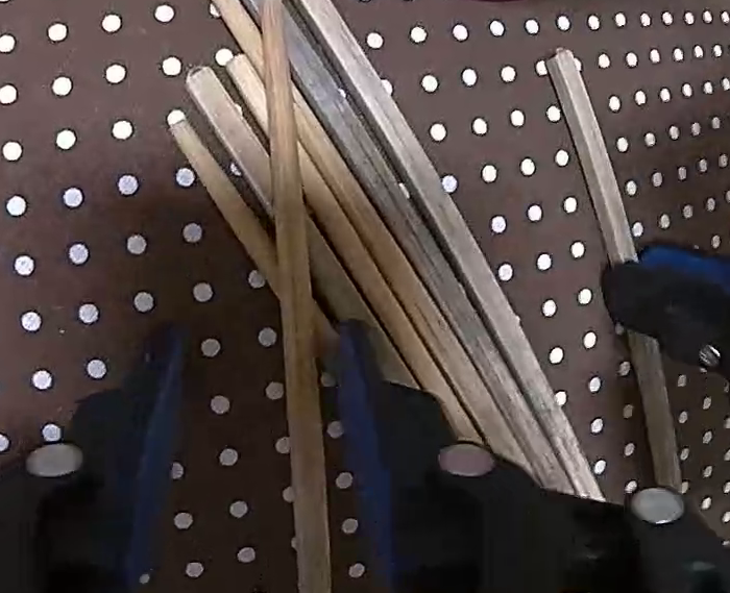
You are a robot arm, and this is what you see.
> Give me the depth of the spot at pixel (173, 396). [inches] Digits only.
4.1
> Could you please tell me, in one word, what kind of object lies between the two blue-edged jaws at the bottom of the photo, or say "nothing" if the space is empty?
Stick
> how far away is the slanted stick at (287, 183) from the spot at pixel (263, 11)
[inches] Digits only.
1.5
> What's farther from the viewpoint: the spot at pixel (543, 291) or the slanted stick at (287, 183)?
spot at pixel (543, 291)
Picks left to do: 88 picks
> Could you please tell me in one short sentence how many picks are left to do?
There are 88 picks left to do.
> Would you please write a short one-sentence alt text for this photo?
Black and blue gripper jaws reach over several thin sticks on a brown surface covered in pale dots.
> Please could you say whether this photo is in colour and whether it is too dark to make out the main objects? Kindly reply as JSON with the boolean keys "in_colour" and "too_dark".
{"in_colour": true, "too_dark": false}
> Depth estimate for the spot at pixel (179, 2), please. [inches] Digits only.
4.7
